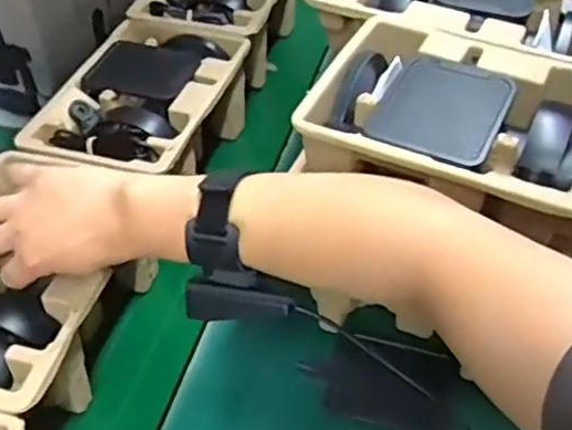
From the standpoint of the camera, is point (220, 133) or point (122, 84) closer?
point (122, 84)

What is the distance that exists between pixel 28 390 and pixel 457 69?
0.359 m

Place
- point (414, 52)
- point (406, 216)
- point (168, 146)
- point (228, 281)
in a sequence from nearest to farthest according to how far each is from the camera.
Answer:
1. point (406, 216)
2. point (228, 281)
3. point (414, 52)
4. point (168, 146)

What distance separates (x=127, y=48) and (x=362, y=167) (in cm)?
35.6

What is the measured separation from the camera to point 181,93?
0.659m

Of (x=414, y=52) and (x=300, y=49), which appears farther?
(x=300, y=49)

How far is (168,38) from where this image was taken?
743mm

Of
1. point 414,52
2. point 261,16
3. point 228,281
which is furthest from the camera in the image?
point 261,16

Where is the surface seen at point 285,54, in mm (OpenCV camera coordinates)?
(0, -209, 891)

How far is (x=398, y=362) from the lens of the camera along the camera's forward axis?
1.665 ft

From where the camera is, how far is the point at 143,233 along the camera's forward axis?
426mm

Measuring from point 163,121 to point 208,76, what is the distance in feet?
0.219

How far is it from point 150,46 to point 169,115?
0.119m

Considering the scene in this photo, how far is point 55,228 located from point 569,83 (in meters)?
0.367

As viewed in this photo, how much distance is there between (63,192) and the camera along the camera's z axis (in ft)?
1.502

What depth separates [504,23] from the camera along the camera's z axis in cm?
51.0

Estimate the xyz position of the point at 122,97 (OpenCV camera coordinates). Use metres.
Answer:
(-0.158, -0.113, 0.671)

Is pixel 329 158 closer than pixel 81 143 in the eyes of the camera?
Yes

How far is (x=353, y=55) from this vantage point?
49.8 centimetres

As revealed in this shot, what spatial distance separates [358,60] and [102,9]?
429 mm

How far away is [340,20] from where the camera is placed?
1.855 feet

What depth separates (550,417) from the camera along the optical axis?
279mm

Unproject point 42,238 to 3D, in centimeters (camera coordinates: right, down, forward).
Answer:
(-16.0, 1.6, 45.5)
